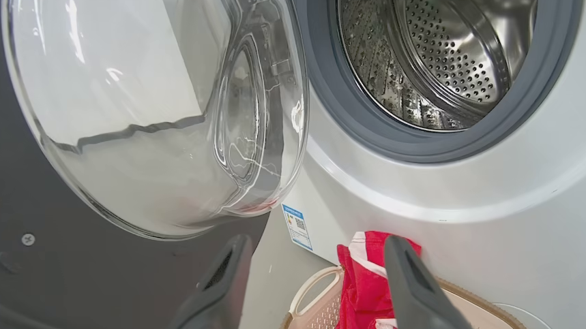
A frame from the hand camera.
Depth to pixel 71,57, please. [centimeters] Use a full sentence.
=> Seen from the camera, pixel 71,57 lies at a depth of 23.8 cm.
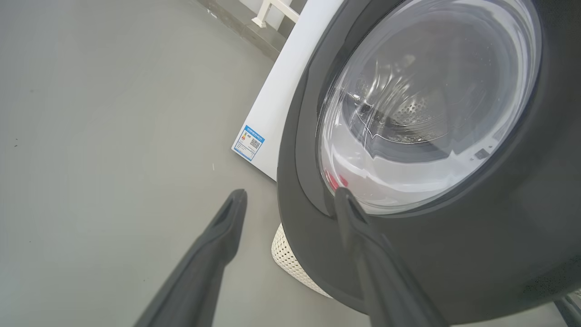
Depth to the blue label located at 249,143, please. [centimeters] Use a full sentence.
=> Seen from the camera, the blue label located at 249,143 lies at a depth of 70.4 cm.
